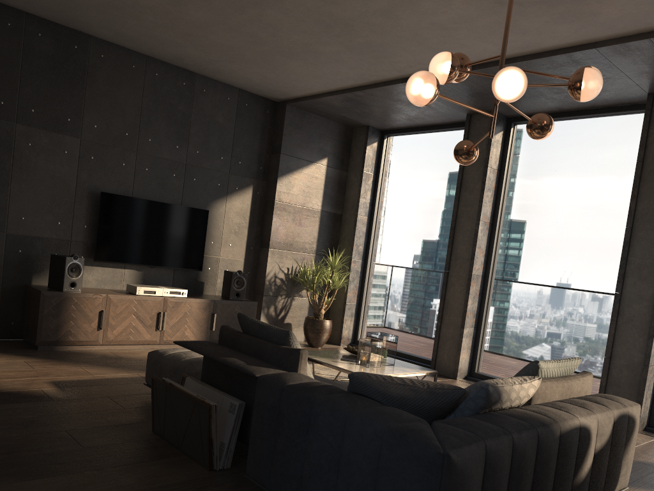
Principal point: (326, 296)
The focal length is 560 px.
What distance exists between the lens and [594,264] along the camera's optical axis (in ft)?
18.5

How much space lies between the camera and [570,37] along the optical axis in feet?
14.0

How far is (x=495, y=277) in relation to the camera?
642cm

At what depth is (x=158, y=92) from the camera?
610 centimetres

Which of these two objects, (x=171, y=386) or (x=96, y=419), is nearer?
(x=171, y=386)

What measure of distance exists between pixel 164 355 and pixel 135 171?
2815 mm

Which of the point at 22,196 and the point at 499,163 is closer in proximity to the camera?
the point at 22,196

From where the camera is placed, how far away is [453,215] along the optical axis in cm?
653

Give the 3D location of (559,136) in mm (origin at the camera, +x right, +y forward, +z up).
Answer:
(2456, 5950, 1694)

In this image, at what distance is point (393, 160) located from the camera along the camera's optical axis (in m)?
7.62

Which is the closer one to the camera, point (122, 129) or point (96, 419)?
point (96, 419)

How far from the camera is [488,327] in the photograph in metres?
6.46

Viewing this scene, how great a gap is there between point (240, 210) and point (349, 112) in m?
1.82

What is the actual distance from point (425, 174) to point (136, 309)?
392 centimetres

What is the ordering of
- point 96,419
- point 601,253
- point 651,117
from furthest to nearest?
point 601,253 > point 651,117 > point 96,419

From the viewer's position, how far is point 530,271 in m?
6.12

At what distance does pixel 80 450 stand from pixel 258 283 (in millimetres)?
4406

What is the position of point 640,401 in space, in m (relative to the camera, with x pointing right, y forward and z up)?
(2.78, 4.99, -0.92)

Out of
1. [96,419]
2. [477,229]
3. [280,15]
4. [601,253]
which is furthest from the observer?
[477,229]

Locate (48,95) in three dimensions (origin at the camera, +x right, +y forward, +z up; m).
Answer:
(-2.66, 5.39, 1.92)

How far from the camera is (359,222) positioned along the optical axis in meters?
7.70

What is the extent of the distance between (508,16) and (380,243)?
14.3 ft

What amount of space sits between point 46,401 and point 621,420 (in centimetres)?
351
